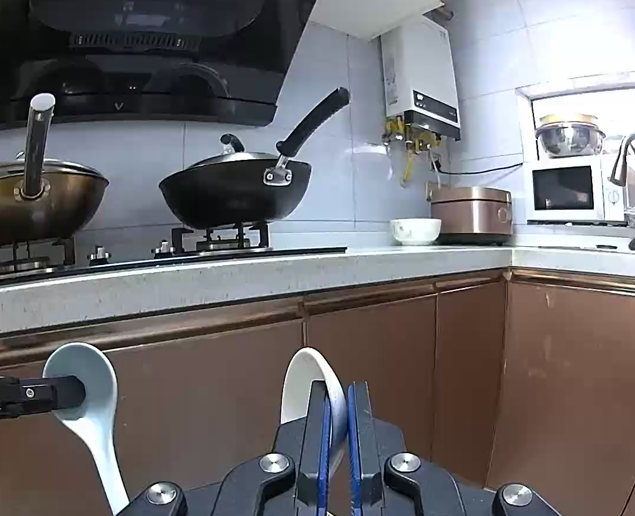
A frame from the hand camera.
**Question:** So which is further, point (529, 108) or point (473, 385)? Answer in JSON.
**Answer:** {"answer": "point (529, 108)"}

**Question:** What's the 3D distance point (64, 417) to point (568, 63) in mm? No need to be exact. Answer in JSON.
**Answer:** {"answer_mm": 1695}

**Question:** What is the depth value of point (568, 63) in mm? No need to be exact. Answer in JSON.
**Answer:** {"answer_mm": 1040}

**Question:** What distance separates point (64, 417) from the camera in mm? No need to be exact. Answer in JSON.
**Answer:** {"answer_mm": 158}

